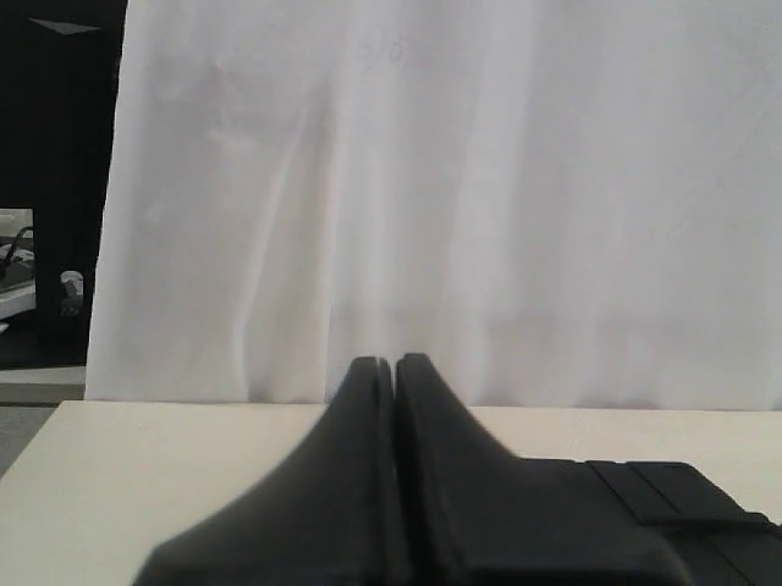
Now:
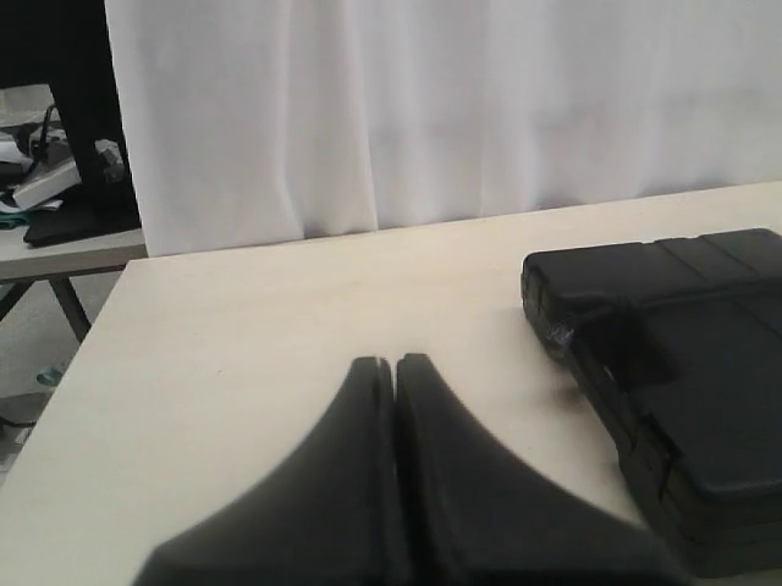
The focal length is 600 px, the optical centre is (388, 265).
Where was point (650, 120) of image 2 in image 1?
[588, 338]
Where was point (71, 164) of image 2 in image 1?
[30, 289]
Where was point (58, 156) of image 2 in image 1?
[16, 278]
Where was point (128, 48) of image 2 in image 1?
[123, 202]
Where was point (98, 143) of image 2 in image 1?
[64, 274]
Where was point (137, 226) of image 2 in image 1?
[80, 364]
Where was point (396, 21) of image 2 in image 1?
[373, 218]
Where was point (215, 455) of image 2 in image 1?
out of view
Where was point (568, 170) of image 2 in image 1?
[512, 371]
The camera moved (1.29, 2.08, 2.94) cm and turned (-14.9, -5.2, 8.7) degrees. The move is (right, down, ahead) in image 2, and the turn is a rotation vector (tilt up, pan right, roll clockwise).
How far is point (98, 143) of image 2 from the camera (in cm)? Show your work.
Match in image 1: (64, 274)
Lens distortion: small
Without the rotation = (64, 274) rotated by (14.9, 5.2, -8.7) degrees = (119, 163)
Shift in x = 119 - 98 = 21 px
Pixels from centre = 119 - 388 = -269 px
Depth = (focal length * move right - pixels from centre * move ahead) / shift = (600 * 1.29 - (-269) * 2.94) / 21 = (774 - (-790.86)) / 21 = 1564.86 / 21 = 74.5 cm
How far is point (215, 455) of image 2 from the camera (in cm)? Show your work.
Match in image 1: out of view, so can't triangulate
Depth by eye ≈ 39.7 cm
